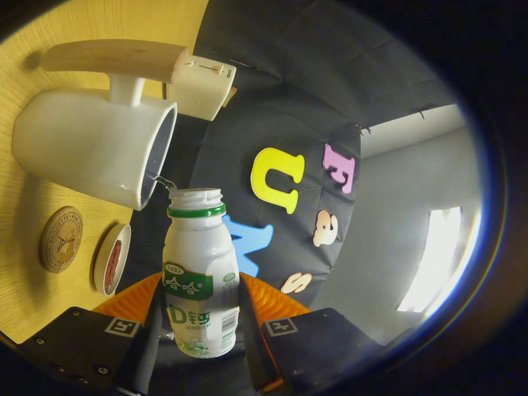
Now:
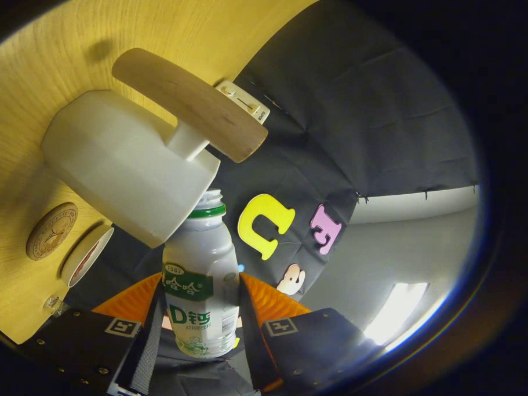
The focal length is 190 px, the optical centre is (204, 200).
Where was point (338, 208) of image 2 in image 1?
[345, 143]
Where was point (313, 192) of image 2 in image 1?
[314, 134]
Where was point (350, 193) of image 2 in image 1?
[350, 127]
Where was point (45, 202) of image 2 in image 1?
[41, 209]
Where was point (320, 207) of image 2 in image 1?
[327, 147]
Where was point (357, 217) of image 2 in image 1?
[368, 147]
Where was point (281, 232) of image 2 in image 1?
[297, 181]
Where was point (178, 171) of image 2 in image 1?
[126, 118]
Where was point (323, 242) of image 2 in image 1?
[342, 181]
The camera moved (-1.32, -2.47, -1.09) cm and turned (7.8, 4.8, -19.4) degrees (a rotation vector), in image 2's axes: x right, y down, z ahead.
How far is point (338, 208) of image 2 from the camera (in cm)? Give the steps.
In image 1: (345, 143)
Lens distortion: too large to triangulate
Depth ≈ 102.0 cm
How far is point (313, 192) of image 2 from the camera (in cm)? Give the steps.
In image 1: (314, 134)
Lens distortion: too large to triangulate
Depth ≈ 95.3 cm
